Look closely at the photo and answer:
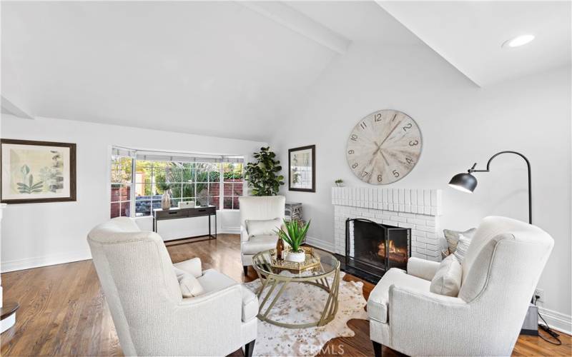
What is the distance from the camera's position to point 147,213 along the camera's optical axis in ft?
16.1

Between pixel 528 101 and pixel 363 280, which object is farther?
pixel 363 280

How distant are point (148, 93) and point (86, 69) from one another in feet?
2.44

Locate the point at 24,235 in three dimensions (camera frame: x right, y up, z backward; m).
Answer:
(-3.61, -0.79, -3.39)

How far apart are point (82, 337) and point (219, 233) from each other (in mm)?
3604

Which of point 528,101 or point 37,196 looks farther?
point 37,196

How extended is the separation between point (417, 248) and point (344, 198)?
1.20 metres

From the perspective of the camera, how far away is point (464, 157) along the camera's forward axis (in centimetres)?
270

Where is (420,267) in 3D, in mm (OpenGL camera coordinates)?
(1158, -769, -2119)

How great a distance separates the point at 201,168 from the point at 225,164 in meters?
0.54

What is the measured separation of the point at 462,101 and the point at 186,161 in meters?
4.82

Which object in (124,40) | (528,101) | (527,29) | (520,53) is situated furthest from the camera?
(124,40)

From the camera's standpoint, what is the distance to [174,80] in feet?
11.8

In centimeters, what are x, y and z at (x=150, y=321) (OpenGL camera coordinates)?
(-69, -73, -126)

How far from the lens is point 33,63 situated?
2863 millimetres

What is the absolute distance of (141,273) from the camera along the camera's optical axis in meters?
1.19

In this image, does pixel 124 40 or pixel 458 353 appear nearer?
pixel 458 353

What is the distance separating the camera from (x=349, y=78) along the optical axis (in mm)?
3857

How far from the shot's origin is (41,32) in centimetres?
260

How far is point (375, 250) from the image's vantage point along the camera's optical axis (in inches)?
134

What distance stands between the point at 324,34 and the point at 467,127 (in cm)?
221

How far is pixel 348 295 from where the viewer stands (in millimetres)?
2588

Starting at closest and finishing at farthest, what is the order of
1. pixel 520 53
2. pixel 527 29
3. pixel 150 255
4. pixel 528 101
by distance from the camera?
pixel 150 255 < pixel 527 29 < pixel 520 53 < pixel 528 101
